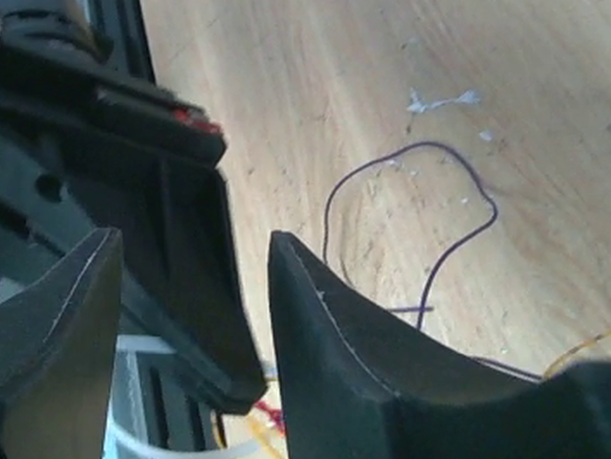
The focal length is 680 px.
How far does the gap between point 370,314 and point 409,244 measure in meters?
0.26

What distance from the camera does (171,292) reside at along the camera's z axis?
0.627 ft

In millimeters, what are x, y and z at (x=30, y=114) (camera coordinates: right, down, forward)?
(-80, -33, 188)

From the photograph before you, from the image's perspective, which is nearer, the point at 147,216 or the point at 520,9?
the point at 147,216

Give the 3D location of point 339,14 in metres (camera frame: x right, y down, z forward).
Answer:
(0.021, -0.136, 0.424)

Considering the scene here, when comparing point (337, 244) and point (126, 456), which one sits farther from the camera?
point (126, 456)

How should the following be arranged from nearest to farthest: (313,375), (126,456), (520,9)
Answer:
(313,375), (520,9), (126,456)

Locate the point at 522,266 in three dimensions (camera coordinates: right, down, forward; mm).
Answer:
(96, 16, 322)

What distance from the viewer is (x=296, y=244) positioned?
0.14 metres

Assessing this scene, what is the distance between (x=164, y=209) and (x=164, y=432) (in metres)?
0.27

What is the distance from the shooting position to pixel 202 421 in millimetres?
415

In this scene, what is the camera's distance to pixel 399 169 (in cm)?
37.3

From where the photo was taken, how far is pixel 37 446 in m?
0.07

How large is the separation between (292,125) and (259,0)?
11.1cm

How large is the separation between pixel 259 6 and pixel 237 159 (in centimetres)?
11.5

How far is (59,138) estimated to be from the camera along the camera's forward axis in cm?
19.6

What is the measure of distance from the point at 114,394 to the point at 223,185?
29.6 cm

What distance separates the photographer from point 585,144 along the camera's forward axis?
315 millimetres

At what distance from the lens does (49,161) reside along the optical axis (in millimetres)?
184

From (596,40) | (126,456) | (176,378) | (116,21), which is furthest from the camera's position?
(116,21)

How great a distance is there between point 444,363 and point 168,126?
154 mm

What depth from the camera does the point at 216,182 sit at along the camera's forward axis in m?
0.23
